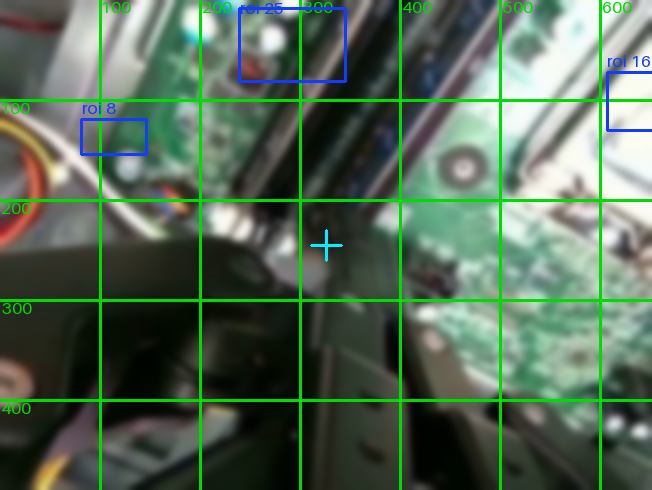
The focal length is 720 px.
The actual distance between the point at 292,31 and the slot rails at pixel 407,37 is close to 2.5 centimeters.
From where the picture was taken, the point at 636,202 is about 18.2 centimeters away.
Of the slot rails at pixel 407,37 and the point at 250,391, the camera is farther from the slot rails at pixel 407,37.
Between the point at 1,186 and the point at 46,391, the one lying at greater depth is the point at 1,186.
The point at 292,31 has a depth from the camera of 16.2 centimeters.
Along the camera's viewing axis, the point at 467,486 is 9.3 centimeters out.
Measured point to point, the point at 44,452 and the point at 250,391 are 4.4 centimeters apart.
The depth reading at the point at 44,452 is 7.4 centimeters.
